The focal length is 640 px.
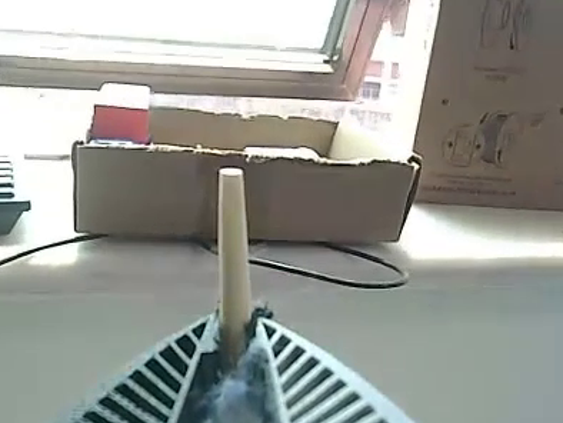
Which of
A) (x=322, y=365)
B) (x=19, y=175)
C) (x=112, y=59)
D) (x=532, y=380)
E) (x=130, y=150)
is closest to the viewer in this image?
(x=322, y=365)

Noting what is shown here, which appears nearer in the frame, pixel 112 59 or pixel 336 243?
pixel 336 243

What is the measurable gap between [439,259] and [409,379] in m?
0.10

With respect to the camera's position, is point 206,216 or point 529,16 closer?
point 206,216

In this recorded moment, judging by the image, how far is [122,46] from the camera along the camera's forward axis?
0.67 metres

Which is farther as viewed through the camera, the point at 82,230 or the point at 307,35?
the point at 307,35

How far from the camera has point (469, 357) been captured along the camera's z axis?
17.68 inches

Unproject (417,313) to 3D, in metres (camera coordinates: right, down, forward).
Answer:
(0.087, 0.066, 0.417)

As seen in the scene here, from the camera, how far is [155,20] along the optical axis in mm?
669

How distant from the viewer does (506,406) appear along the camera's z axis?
1.577 ft

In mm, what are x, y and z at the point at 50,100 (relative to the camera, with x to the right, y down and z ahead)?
(-232, -111, 642)

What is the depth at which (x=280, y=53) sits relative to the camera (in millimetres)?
723

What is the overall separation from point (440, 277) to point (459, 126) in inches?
4.56

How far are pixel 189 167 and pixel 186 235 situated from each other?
1.54 inches

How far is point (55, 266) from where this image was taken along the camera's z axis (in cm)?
31.2

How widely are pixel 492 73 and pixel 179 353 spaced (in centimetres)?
36.9

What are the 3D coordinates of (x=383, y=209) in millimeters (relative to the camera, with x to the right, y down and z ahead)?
(56, -1, 357)

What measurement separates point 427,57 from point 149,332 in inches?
9.69

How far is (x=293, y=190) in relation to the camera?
34.0 cm

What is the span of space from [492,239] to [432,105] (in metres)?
0.10

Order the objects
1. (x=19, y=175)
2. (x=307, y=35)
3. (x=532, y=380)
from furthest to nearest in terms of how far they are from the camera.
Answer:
(x=307, y=35) > (x=532, y=380) > (x=19, y=175)

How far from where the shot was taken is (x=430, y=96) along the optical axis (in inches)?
17.05

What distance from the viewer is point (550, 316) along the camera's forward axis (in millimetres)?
451
